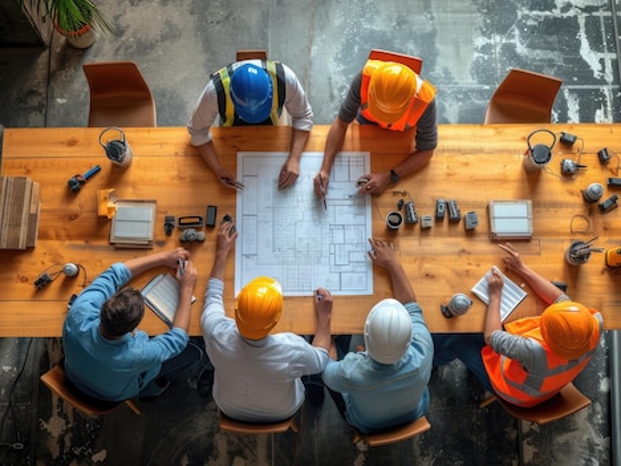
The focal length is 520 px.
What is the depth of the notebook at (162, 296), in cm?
248.8
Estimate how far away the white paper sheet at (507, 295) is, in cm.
251.4
